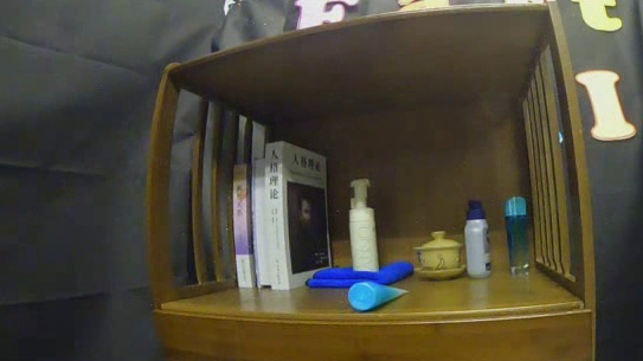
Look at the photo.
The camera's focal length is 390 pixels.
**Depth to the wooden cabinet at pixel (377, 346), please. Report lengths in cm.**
37.6 cm

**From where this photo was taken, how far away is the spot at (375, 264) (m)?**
0.666 m

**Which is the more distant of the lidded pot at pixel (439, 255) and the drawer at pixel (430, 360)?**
The lidded pot

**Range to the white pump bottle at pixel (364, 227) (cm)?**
67.8 cm

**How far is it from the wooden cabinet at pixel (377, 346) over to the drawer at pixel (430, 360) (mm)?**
60 mm

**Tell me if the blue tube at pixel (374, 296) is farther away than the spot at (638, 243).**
No

